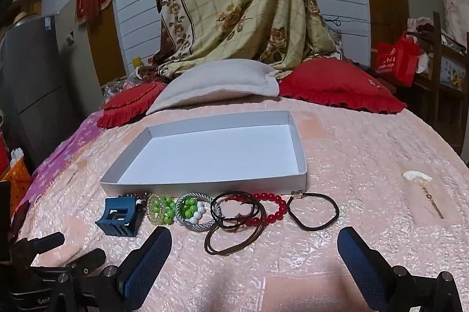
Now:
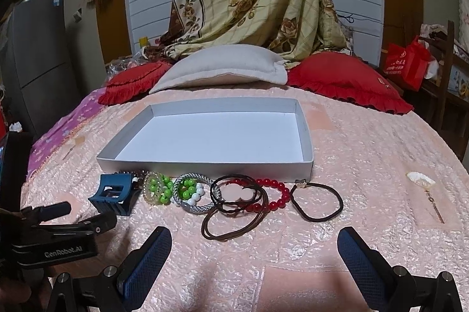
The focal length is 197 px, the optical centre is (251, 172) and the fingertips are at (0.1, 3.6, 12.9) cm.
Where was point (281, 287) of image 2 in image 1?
[283, 295]
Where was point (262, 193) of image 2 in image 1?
[259, 207]
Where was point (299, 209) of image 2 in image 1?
[296, 220]
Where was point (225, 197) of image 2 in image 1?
[225, 213]
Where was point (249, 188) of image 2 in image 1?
[247, 203]
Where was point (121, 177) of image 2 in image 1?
[125, 200]
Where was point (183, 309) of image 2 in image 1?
out of view
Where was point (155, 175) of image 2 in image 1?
[157, 196]
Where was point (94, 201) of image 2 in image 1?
[101, 224]
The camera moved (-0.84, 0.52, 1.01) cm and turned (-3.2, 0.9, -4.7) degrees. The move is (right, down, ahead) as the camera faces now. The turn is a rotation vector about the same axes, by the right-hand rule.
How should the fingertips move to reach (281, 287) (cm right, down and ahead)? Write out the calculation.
In image 1: (283, 295)
Lens distortion: large, but it has little effect on this depth
Without the rotation = (283, 295) rotated by (3.2, -0.9, 4.7) degrees = (269, 282)
Shift in x = 269 − 281 = -12 px
Pixels from centre = 269 − 251 = 18 px
Depth = (focal length × move right − pixels from centre × move ahead) ÷ shift = (197 × (-0.84) − 18 × 1.01) ÷ (-12) = (-165.48 − 18.18) ÷ (-12) = -183.66 ÷ (-12) = 15.3 cm
Right of the camera ≈ 2.7 cm
Down from the camera ≈ 10.3 cm
From the fingertips = (right, down, depth) − fingertips = (2.7, 10.3, 15.3) − (0.1, 3.6, 12.9) = (2.6, 6.7, 2.4) cm
Would the fingertips close on that exact spot? no
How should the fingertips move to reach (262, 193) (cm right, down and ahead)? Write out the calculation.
In image 1: (259, 207)
Lens distortion: small
Without the rotation = (259, 207) rotated by (3.2, -0.9, 4.7) degrees = (253, 196)
Shift in x = 253 − 262 = -9 px, too small to triangulate
Depth ≈ 21.1 cm
Right of the camera = (x − centre x) × depth ÷ focal length = (262 − 251) × 21.1 ÷ 197 = 1.2 cm
Down from the camera = (y − centre y) × depth ÷ focal length = (193 − 172) × 21.1 ÷ 197 = 2.2 cm
From the fingertips = (right, down, depth) − fingertips = (1.2, 2.2, 21.1) − (0.1, 3.6, 12.9) = (1.1, -1.4, 8.2) cm
Would the fingertips close on that exact spot? no
